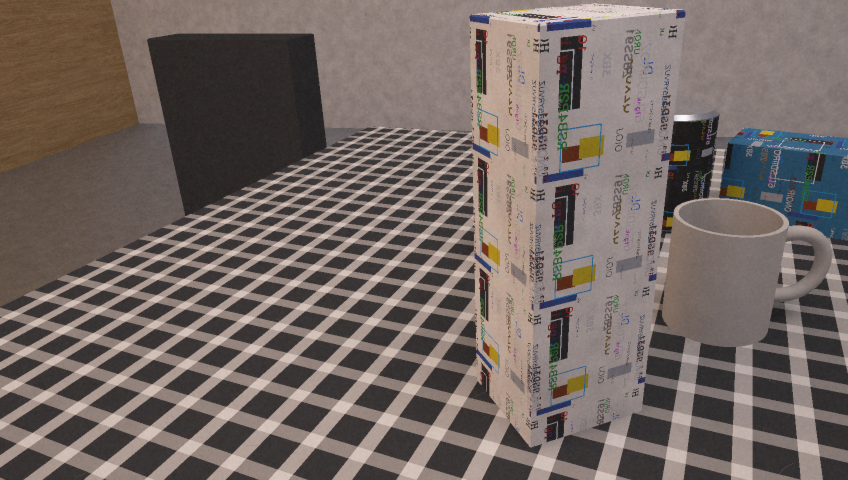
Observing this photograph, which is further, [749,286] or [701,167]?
[701,167]

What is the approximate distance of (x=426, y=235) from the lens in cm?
60.9

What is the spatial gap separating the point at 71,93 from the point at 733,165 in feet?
14.110

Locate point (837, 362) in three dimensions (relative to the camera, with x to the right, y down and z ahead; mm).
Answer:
(258, 76, 396)

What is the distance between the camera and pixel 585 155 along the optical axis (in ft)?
0.931

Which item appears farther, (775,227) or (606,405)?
(775,227)

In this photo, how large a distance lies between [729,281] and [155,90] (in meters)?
4.639

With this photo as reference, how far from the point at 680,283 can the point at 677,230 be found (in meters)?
0.036

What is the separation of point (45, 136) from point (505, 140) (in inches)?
167.61

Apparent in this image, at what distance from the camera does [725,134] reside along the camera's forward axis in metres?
3.489

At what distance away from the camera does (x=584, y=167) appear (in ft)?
0.938

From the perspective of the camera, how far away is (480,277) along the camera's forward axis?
0.360 meters

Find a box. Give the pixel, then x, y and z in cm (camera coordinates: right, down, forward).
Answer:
(569, 206), at (6.7, -1.5, 29.1)

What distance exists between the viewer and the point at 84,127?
4100 millimetres

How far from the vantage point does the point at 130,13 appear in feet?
13.873

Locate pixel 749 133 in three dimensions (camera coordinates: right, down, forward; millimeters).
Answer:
(310, -101, 605)

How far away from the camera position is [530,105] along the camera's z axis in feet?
0.891

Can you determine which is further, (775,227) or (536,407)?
(775,227)
